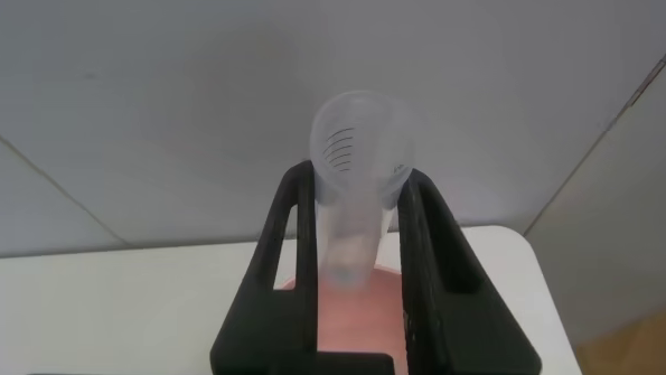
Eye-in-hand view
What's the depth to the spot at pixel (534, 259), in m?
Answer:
0.324 m.
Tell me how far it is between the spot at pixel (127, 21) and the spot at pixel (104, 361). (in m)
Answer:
It comes to 0.269 m.
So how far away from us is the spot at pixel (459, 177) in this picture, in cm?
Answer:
About 28.8 cm.
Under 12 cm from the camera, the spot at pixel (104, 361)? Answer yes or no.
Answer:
No
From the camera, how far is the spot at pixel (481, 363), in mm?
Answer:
65 mm.
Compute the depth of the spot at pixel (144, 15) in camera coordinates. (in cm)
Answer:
17.0 cm from the camera.
